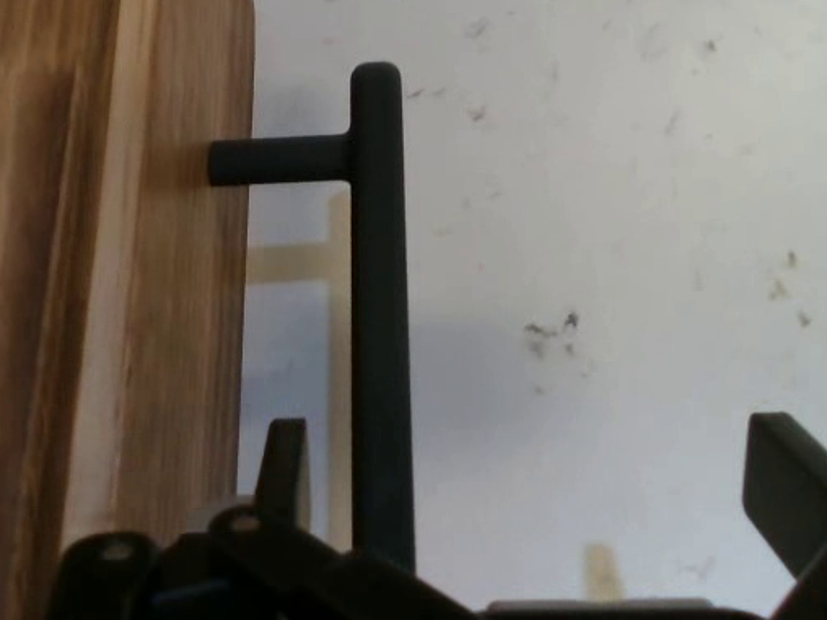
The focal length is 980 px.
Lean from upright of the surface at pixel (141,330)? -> 2 deg
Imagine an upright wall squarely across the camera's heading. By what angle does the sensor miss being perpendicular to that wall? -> 23 deg
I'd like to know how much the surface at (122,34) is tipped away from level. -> 47 deg
